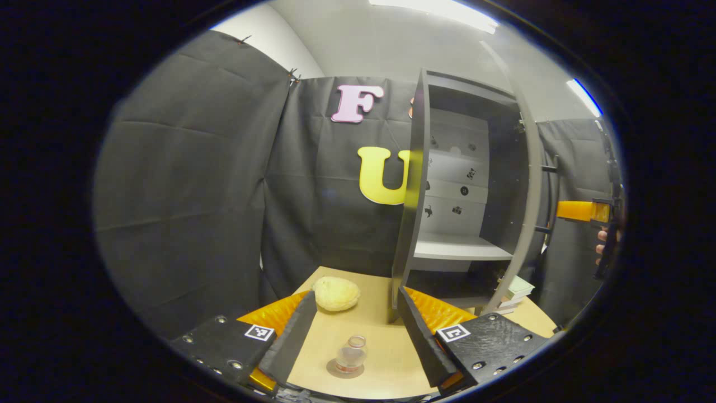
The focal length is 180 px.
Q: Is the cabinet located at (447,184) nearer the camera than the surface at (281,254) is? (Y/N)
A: Y
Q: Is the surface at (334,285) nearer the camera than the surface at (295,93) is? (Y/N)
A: Y
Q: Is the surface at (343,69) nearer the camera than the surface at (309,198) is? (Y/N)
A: N
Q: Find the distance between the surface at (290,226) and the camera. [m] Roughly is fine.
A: 0.90 m
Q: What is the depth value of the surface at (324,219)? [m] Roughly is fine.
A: 0.90 m
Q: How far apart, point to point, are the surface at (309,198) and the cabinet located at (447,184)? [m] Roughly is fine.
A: 0.67 m
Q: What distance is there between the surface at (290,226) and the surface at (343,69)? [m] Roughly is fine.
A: 2.38 m
